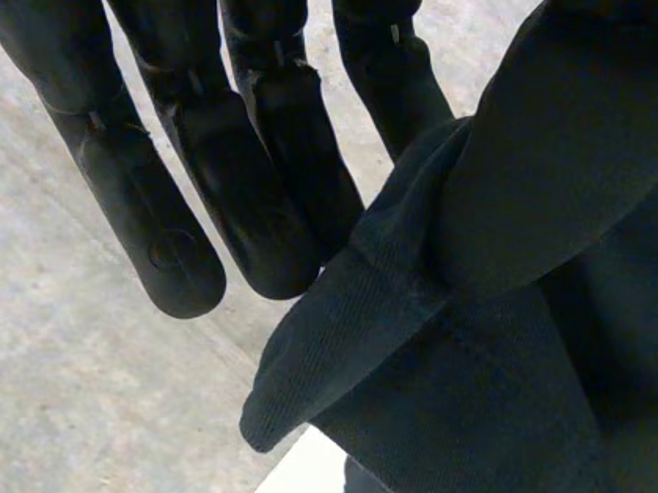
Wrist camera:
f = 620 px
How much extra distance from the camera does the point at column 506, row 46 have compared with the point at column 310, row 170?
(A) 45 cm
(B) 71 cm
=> (B) 71 cm
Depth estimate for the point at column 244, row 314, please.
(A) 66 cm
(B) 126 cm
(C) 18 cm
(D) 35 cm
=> (A) 66 cm
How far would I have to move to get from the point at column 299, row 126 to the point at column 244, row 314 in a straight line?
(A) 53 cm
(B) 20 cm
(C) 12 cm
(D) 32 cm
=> (A) 53 cm
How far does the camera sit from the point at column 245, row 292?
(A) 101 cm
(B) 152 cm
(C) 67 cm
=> (C) 67 cm
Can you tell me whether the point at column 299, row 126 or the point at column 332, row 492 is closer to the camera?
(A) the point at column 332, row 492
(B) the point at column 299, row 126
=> (B) the point at column 299, row 126
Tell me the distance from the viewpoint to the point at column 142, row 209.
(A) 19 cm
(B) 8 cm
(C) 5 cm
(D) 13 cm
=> (D) 13 cm
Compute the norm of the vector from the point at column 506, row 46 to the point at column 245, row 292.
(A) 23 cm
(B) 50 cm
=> (B) 50 cm
